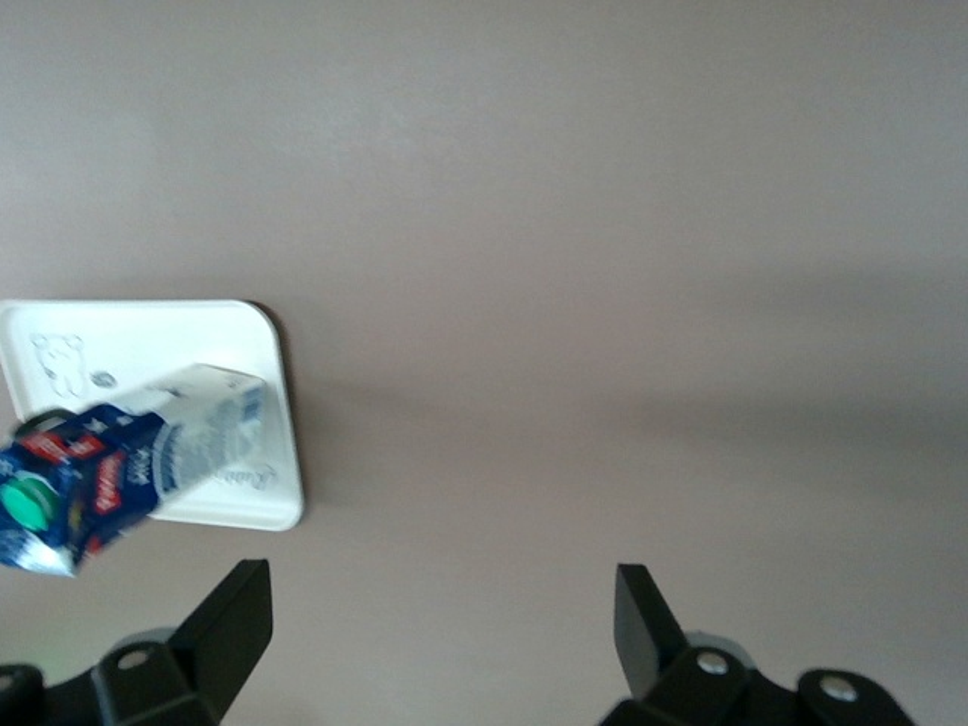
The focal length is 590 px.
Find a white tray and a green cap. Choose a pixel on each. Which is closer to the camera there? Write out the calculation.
White tray: at (71, 354), depth ~ 55.5 cm
Green cap: at (27, 498), depth ~ 34.2 cm
Depths: 34.2 < 55.5
Closer: green cap
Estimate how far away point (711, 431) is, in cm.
43.4
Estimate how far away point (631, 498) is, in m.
0.47
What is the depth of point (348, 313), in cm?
47.7
